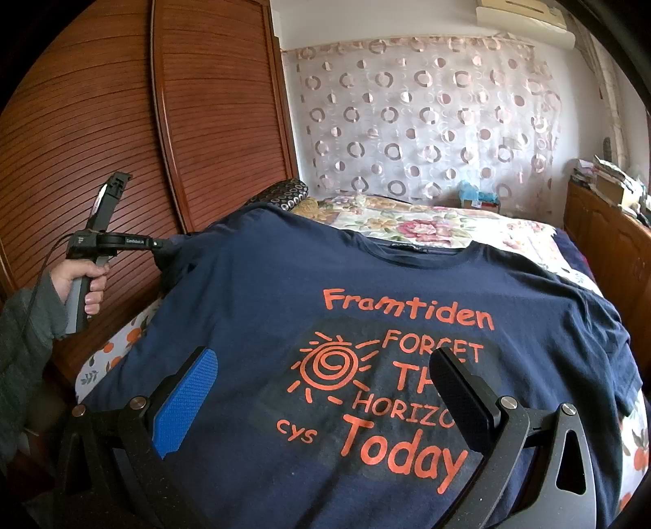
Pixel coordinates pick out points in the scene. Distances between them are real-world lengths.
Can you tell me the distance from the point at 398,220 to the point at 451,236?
27.9 centimetres

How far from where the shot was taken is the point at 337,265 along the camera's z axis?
365 mm

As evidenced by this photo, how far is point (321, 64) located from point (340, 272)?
218.2 centimetres

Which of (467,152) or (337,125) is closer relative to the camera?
(467,152)

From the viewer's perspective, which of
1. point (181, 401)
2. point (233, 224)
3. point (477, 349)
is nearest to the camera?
point (181, 401)

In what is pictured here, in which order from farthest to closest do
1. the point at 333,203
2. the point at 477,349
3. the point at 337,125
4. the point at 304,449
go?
the point at 337,125
the point at 333,203
the point at 477,349
the point at 304,449

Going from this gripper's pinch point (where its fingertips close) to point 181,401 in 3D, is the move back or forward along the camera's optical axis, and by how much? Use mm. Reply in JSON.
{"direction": "back", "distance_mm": 54}

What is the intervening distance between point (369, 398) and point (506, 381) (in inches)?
4.83

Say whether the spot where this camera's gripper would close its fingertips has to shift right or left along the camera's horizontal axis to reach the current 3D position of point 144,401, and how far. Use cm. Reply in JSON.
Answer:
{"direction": "left", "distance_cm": 6.2}

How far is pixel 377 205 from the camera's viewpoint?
1.337 m

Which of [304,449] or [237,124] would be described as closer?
[304,449]

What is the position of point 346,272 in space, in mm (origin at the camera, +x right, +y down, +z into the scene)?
(29, -11, 346)

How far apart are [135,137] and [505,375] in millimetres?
977

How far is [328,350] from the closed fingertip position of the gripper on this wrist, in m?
0.110

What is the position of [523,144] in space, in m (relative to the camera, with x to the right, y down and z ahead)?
(1.467, -1.007, 1.262)

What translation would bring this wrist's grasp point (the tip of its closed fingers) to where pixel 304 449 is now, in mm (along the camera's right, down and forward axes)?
(-15, 82, 24)

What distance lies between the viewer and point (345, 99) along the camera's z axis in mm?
1704

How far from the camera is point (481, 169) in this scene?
5.098 ft

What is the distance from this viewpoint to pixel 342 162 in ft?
6.700

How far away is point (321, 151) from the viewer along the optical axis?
81.35 inches

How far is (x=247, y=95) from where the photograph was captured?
35.37 inches

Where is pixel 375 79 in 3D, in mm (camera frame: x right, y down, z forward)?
(397, -1564, 1513)

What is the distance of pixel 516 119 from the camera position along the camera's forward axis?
118.2cm

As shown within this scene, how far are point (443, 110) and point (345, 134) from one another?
83.6 centimetres

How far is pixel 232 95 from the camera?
829mm

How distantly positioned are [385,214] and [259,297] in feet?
3.448

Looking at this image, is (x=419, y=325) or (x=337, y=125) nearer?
(x=419, y=325)
